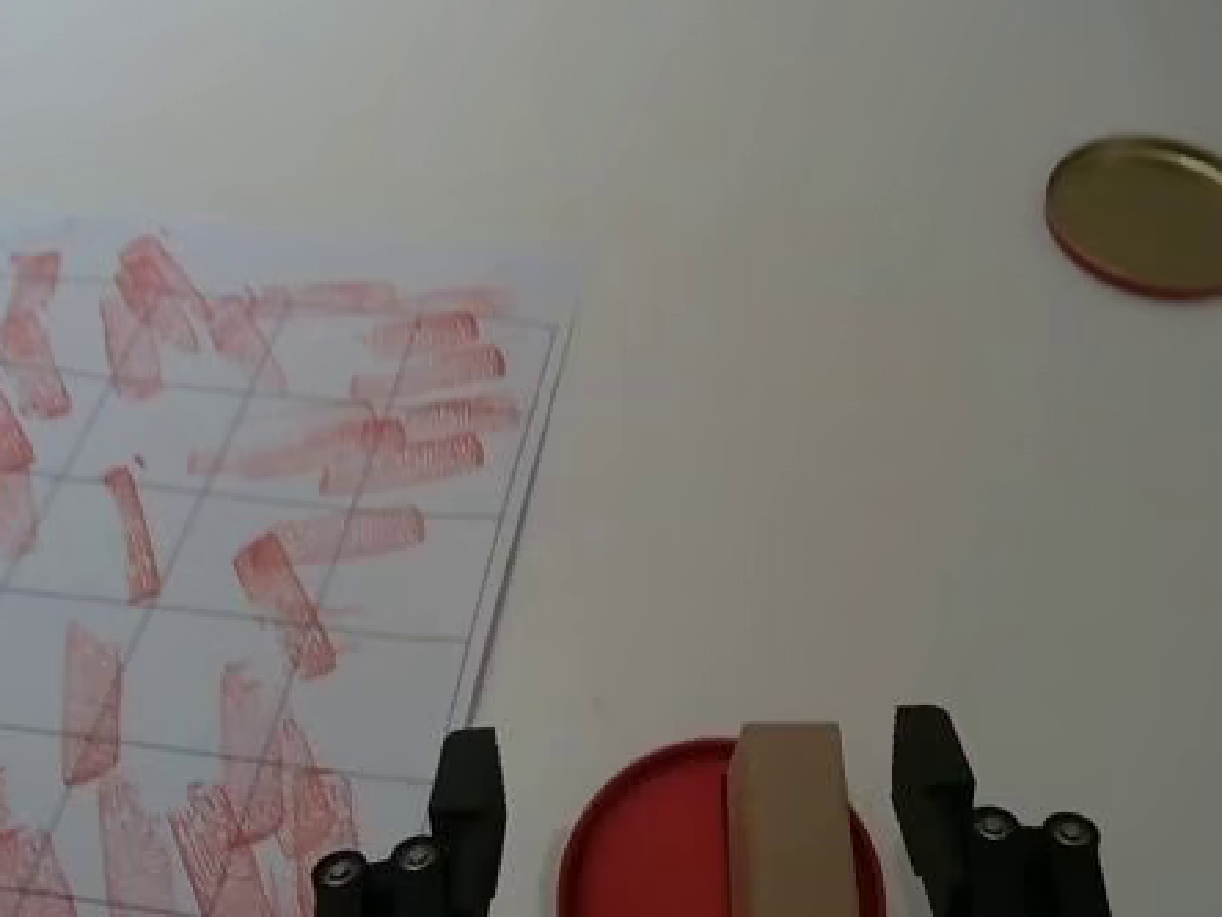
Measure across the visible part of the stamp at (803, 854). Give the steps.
True size ≈ 2.2 cm
Edges: (732, 858), (852, 852)
Size in the image = √((852 − 732)² + (858 − 852)²) = 120 px
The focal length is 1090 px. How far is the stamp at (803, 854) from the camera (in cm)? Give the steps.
Distance = focal length × true size ÷ size in the image = 1090 × 2.2 ÷ 120 = 20.0 cm
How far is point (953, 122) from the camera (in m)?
0.345
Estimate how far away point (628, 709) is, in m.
0.244
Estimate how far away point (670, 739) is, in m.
0.241
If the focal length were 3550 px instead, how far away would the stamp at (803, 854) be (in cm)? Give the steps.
Distance = focal length × true size ÷ size in the image = 3550 × 2.2 ÷ 120 = 65.1 cm
